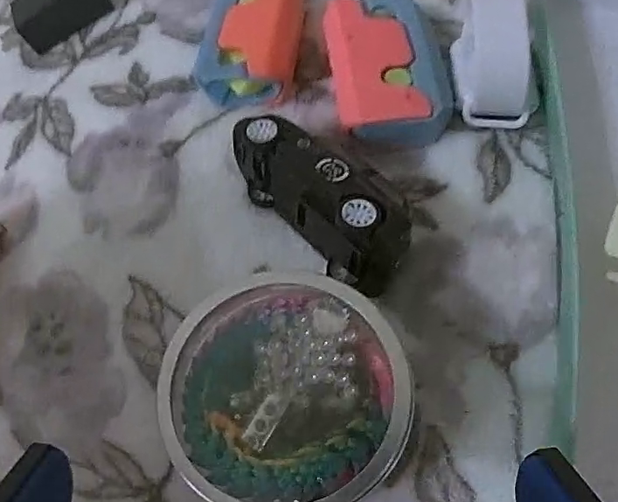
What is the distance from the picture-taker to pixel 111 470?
0.165m

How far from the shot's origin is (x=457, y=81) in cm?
19.6

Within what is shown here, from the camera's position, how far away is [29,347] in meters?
0.188

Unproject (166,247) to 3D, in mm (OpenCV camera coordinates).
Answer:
(-53, -2, 196)

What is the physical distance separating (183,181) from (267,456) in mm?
116

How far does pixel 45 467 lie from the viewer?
89mm

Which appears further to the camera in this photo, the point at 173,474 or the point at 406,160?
the point at 406,160

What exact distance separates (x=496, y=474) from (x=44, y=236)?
19.5 cm

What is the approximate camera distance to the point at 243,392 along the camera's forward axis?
0.142 metres

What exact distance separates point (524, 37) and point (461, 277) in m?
0.085

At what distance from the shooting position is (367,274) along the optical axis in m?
0.166

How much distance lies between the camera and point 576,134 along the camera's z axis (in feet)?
0.606

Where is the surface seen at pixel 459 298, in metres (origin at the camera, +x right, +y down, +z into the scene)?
(0.049, 0.015, 0.171)

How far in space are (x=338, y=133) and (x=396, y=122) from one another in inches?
1.10

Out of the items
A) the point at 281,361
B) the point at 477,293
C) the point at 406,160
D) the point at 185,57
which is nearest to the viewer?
the point at 281,361

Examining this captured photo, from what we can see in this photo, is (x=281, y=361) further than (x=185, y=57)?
No

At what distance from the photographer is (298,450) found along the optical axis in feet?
0.437

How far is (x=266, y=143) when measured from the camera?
0.171 metres

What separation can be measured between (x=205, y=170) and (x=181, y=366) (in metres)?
0.089

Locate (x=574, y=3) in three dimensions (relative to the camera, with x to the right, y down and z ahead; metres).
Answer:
(0.123, -0.116, 0.209)

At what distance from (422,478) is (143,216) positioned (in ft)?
0.458

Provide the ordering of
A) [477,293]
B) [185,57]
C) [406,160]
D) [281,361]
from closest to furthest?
[281,361], [477,293], [406,160], [185,57]
